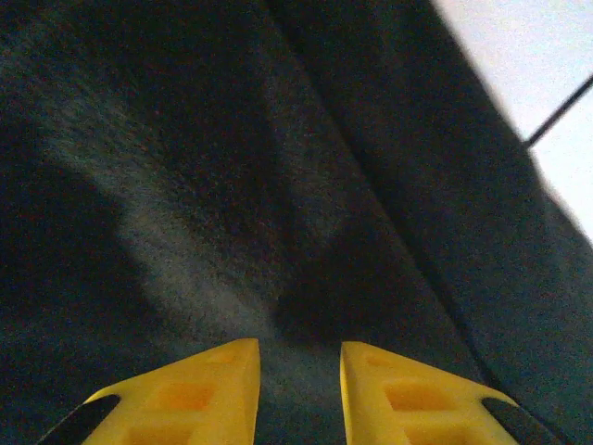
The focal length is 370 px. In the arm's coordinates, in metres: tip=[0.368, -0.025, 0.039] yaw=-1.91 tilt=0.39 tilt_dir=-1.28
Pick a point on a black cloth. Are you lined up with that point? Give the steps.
Black cloth: pixel (299, 176)
Where the gripper would land: (269, 305)
Error right in the image ≈ 0.009 m
Error up in the image ≈ 0.043 m
Image right, in the arm's axes = (cos(yaw), sin(yaw)) = (cos(-1.91), sin(-1.91)) = (-0.333, -0.943)
Image up, in the arm's axes = (-sin(yaw), cos(yaw)) = (0.943, -0.333)
Move = error right × image right + error up × image up = 0.009 × (-0.333, -0.943) + 0.043 × (0.943, -0.333) = (0.038, -0.023) m
Target = tip + move = (0.368, -0.025) + (0.038, -0.023) = (0.406, -0.048) m
Distance to move = √(0.038² + (-0.023)²) = 0.044 m
Lined up (within 0.02 m)? 0.044 ≥ 0.02, so no
